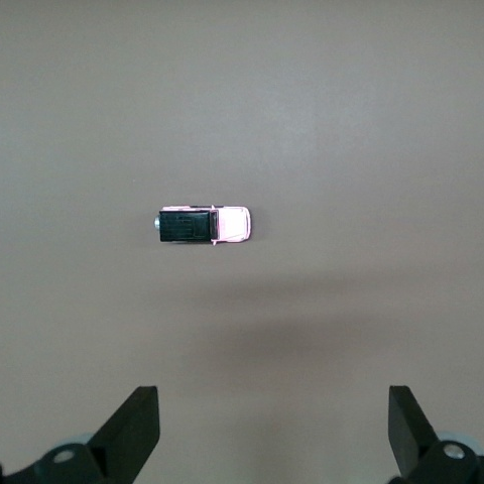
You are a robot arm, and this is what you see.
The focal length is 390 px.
TCP to the pink jeep toy at (205,225) along tool axis (cm): 39.9
alignment offset from the tool axis to the pink jeep toy at (205,225) (cm): 12.5 left; 5.7 up
